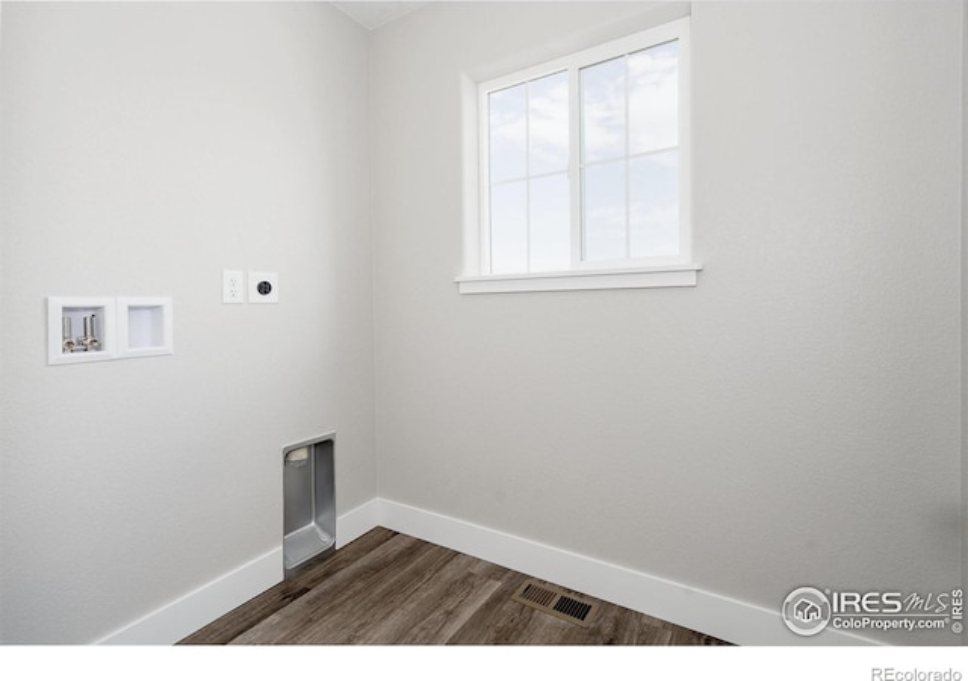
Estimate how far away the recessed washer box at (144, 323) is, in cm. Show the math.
Endpoints: (144, 297), (144, 356)
Physical size: about 19.8 cm
Apparent size = 356 - 297 = 59 px
Focal length: about 480 px
Depth = focal length * physical size / apparent size = 480 * 19.8 / 59 = 161.1 cm
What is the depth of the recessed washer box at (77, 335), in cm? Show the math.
Endpoints: (47, 331), (116, 331)
Physical size: about 21.0 cm
Apparent size = 116 - 47 = 69 px
Depth = focal length * physical size / apparent size = 480 * 21.0 / 69 = 146.1 cm
